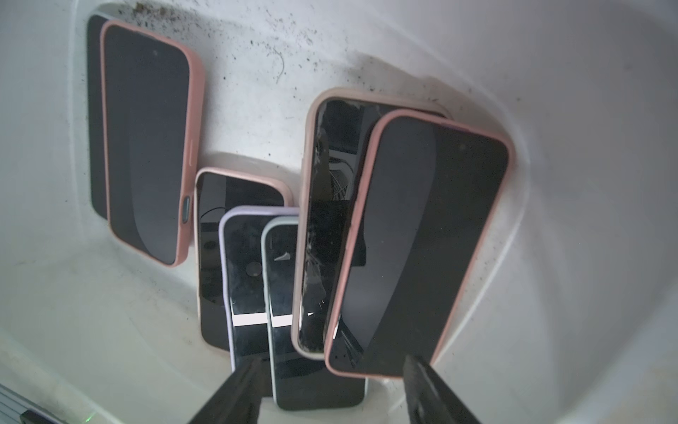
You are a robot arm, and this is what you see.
- How far from the camera would you say the spot at (166, 22) is?
- 16.2 centimetres
- Tell me the distance between the spot at (367, 174) and the spot at (166, 22).
- 17.3 centimetres
- Give me the depth of the spot at (270, 222).
- 15.2 centimetres
- Could you check which is nearer to the camera, the spot at (64, 276) or the spot at (384, 360)?
- the spot at (384, 360)
- Distance from camera: which is greater, the spot at (256, 60) or the spot at (367, 174)?
- the spot at (256, 60)
